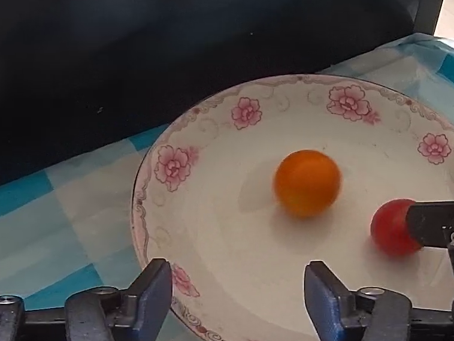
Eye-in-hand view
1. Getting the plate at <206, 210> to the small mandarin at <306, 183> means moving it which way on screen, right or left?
right
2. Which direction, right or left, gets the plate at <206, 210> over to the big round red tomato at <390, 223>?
right
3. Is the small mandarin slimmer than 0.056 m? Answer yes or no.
Yes
